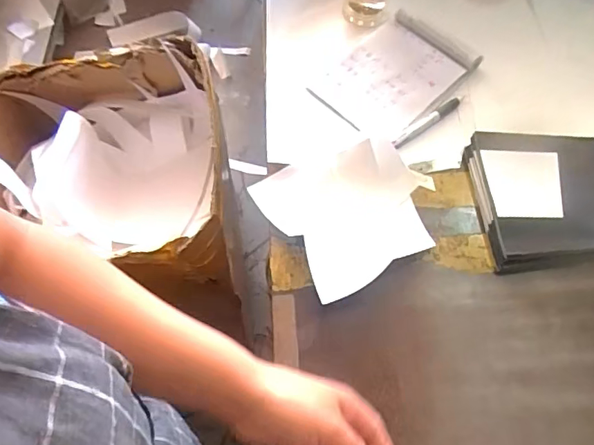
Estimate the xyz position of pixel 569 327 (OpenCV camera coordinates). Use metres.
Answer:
(0.286, 0.110, 0.498)

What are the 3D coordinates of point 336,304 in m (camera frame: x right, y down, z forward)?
(0.040, 0.083, 0.495)

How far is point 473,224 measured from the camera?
56.2 centimetres

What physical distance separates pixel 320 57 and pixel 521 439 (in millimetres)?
535

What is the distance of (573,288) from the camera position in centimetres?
51.5

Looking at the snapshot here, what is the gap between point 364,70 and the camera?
0.692 m

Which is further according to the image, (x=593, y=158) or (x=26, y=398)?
(x=593, y=158)

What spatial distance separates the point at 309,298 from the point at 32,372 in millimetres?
326

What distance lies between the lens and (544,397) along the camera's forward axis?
468mm

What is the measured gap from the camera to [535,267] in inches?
20.71

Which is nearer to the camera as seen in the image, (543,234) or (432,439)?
(432,439)

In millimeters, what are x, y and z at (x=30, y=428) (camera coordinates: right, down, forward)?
(-97, 75, 187)

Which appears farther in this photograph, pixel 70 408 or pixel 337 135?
pixel 337 135

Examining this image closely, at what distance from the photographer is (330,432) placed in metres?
0.345

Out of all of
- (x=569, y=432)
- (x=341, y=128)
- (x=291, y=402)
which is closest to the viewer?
(x=291, y=402)

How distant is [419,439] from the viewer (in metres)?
0.453

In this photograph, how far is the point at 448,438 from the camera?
45.4 cm

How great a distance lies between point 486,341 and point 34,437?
42.5 centimetres

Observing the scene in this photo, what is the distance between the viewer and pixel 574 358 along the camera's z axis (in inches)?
19.07

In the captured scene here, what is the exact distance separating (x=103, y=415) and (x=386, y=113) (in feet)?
1.728

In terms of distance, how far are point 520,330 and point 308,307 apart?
22.2 cm

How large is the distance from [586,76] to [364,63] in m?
0.310

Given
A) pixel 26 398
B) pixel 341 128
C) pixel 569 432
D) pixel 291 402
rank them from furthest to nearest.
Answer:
pixel 341 128
pixel 569 432
pixel 291 402
pixel 26 398
